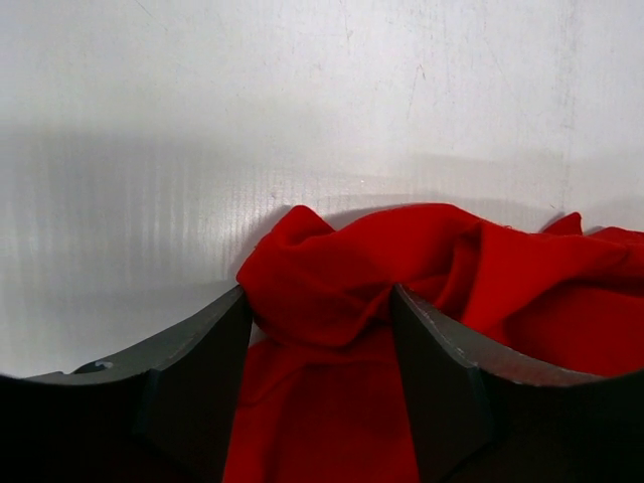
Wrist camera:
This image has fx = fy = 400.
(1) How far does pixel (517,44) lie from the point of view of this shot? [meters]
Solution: 0.194 metres
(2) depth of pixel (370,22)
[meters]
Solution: 0.167 metres
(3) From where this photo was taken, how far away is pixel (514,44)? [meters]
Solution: 0.193 metres
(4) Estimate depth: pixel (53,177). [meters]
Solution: 0.131 metres
